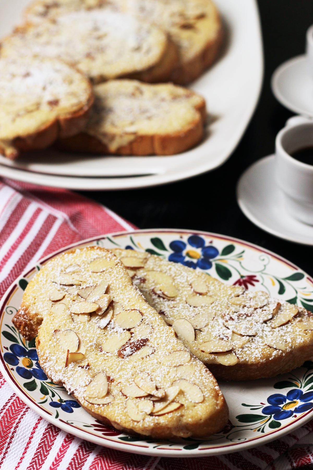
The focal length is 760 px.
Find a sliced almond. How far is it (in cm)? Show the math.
Location: (216, 346)
Edges: (199, 347), (233, 345)
Size in pixels = √((233 - 199)² + (347 - 345)²) = 34 px
Actual size ≈ 2.0 cm
Depth = focal length × actual size / size in pixels = 760 × 2.0 / 34 = 44.7 cm
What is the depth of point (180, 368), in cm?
42.8
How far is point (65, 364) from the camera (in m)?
0.44
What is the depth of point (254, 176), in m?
0.66
